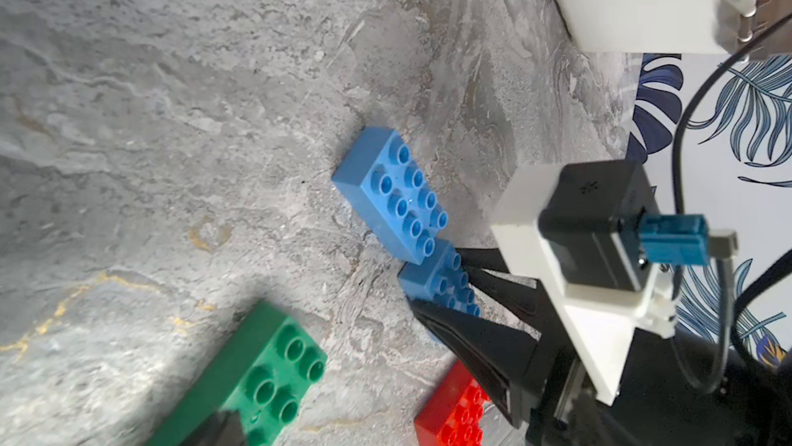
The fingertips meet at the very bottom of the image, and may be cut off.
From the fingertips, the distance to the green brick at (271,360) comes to 0.076 metres.
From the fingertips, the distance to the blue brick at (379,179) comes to 0.104 metres.
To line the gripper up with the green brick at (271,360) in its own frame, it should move 0.050 metres left and 0.030 metres down.
